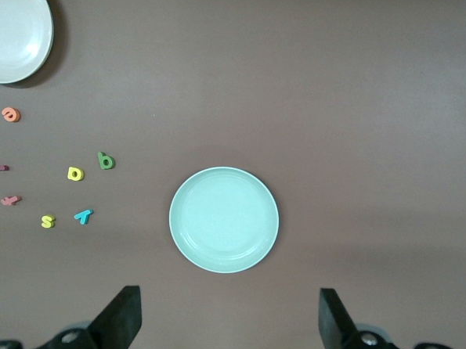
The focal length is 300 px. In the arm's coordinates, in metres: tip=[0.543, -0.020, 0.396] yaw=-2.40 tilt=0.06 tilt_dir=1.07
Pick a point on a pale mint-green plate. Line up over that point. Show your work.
Pale mint-green plate: pixel (223, 214)
Spot straight below the gripper: (256, 188)
Offset right in the picture ≈ -0.062 m
Offset up in the picture ≈ -0.052 m
Picture right, in the arm's axes = (cos(yaw), sin(yaw)) = (cos(-2.40), sin(-2.40)) = (-0.737, -0.675)
Picture up, in the arm's axes = (-sin(yaw), cos(yaw)) = (0.675, -0.737)
Move = offset right × picture right + offset up × picture up = -0.062 × (-0.737, -0.675) + (-0.052) × (0.675, -0.737) = (0.011, 0.080) m
Target = tip + move = (0.543, -0.020) + (0.011, 0.080) = (0.554, 0.060) m
Length of the move = √(0.011² + 0.080²) = 0.081 m
Lined up to begin with (within 0.02 m)? 0.081 ≥ 0.02, so no
